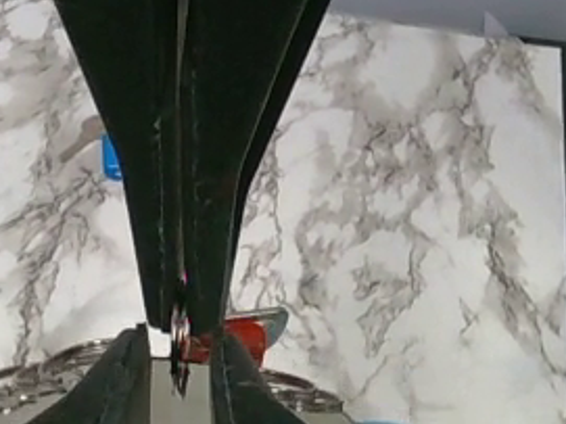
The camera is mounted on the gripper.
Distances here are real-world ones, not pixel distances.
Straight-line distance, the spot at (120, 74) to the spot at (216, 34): 1.6 cm.
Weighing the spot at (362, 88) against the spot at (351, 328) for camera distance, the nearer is the spot at (351, 328).
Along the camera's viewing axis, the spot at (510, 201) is 57.1 cm out.
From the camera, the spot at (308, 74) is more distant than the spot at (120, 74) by 53.4 cm.
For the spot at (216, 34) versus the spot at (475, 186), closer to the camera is the spot at (216, 34).
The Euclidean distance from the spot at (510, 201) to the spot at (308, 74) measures 18.7 cm.
